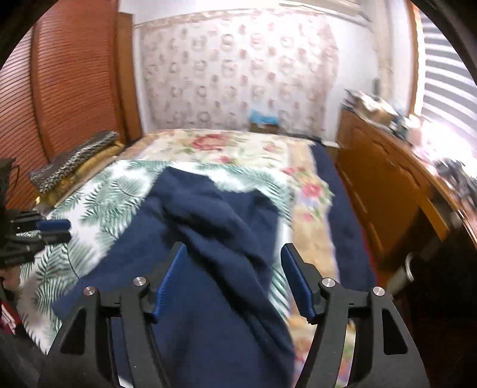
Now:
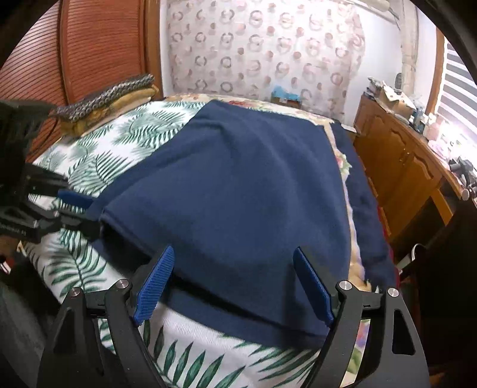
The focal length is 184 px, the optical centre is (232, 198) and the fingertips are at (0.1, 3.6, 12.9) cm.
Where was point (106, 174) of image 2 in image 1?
[76, 264]
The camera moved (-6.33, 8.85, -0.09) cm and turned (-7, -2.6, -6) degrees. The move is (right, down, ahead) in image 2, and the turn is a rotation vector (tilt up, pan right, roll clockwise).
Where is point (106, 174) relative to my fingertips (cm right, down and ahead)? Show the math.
Match in image 1: (76, 264)
Lens distortion: too large to triangulate
Depth by eye ≈ 21.8 cm
Right of the camera ≈ -18.2 cm
Down from the camera ≈ -3.4 cm
From the fingertips = (right, down, depth) - fingertips = (-18.2, -3.4, 21.8) - (0.1, 3.6, 12.9) = (-18.3, -7.0, 8.9) cm
Between the fingers? no
